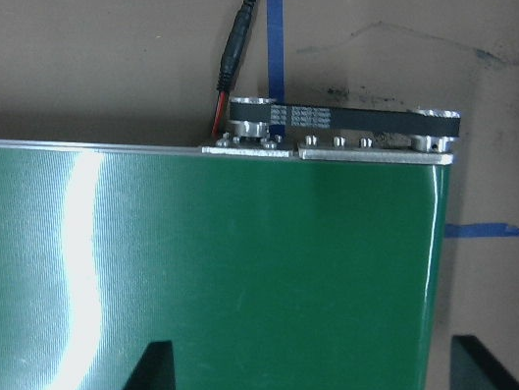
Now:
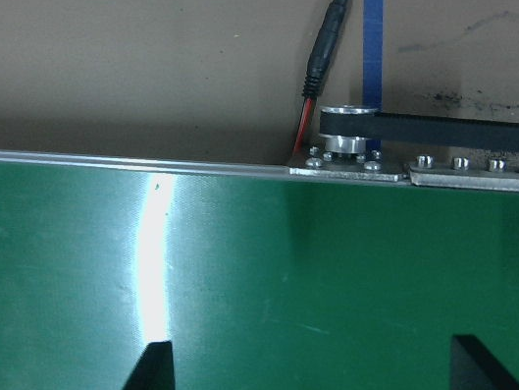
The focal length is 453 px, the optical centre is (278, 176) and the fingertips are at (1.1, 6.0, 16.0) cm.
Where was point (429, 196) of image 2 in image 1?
[313, 168]
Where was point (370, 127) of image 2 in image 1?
[270, 114]
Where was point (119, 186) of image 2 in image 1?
[49, 165]
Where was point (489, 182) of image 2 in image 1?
[357, 155]
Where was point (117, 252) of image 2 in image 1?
[46, 228]
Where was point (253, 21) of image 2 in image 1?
[173, 24]
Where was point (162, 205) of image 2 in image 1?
[90, 182]
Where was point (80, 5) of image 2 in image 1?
[15, 6]
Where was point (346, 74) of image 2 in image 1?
[254, 71]
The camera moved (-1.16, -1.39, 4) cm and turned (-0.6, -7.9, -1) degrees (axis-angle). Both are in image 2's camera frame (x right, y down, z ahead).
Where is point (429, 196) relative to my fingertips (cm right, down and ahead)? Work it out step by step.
Match in image 1: (313, 168)
Lens distortion: small
Without the rotation = (313, 168) rotated by (0.6, 7.9, 1) degrees = (377, 164)
Shift in x = 377 - 429 = -52 px
Pixels from centre = 377 - 278 = 99 px
Depth = (focal length × move right - pixels from centre × move ahead) / shift = (453 × (-1.16) - 99 × 4) / (-52) = (-525.48 - 396) / (-52) = -921.48 / (-52) = 17.7 cm
Right of the camera = (x - centre x) × depth / focal length = (429 - 278) × 17.7 / 453 = 5.9 cm
Down from the camera = (y - centre y) × depth / focal length = (196 - 176) × 17.7 / 453 = 0.8 cm
Offset = (right, down, depth) - fingertips = (5.9, 0.8, 17.7) - (1.1, 6.0, 16.0) = (4.8, -5.2, 1.7) cm
Would closing now pinch that exact spot? no
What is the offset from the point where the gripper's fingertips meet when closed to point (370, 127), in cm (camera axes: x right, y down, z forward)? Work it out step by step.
Match in image 1: (270, 114)
Lens distortion: small
Without the rotation = (270, 114) rotated by (0.6, 7.9, 1) degrees = (334, 109)
Shift in x = 334 - 370 = -36 px
Pixels from centre = 334 - 278 = 56 px
Depth = (focal length × move right - pixels from centre × move ahead) / shift = (453 × (-1.16) - 56 × 4) / (-36) = (-525.48 - 224) / (-36) = -749.48 / (-36) = 20.8 cm
Right of the camera = (x - centre x) × depth / focal length = (370 - 278) × 20.8 / 453 = 4.2 cm
Down from the camera = (y - centre y) × depth / focal length = (127 - 176) × 20.8 / 453 = -2.2 cm
Offset = (right, down, depth) - fingertips = (4.2, -2.2, 20.8) - (1.1, 6.0, 16.0) = (3.1, -8.2, 4.8) cm
Would closing now pinch that exact spot? no
